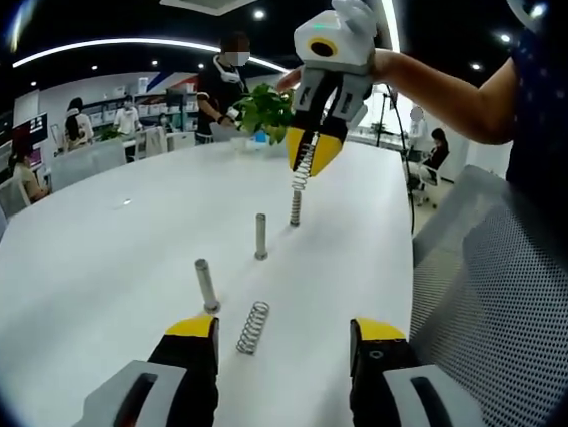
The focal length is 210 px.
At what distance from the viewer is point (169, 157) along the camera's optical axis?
3.047 feet

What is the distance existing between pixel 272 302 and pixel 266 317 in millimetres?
20

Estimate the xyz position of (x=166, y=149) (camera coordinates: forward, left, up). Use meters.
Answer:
(2.437, 1.574, 0.862)

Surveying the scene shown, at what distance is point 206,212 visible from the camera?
375 mm

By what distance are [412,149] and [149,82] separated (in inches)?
222.22

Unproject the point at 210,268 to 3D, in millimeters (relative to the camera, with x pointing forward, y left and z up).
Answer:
(240, 89, -66)

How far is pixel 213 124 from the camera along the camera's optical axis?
1365 millimetres

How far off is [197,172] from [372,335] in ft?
2.216

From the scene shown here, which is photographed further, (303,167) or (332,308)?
(303,167)

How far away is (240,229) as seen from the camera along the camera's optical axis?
0.330 meters

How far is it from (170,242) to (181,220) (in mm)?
73

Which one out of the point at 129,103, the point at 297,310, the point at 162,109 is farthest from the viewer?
the point at 162,109

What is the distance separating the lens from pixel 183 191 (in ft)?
1.561

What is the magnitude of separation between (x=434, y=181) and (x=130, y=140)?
467.3 centimetres

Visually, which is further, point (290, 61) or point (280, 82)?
point (290, 61)

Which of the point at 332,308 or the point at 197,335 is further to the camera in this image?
the point at 332,308

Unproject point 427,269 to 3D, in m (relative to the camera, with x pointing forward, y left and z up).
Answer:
(0.269, -0.225, -0.086)

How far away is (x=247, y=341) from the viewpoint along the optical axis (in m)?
0.153

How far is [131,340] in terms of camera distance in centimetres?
13.0

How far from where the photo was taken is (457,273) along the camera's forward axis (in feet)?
0.640

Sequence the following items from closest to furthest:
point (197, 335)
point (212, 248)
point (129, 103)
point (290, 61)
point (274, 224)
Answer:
point (197, 335)
point (212, 248)
point (274, 224)
point (129, 103)
point (290, 61)

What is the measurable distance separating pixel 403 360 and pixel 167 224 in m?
0.372

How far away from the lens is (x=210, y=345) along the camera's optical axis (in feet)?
0.255
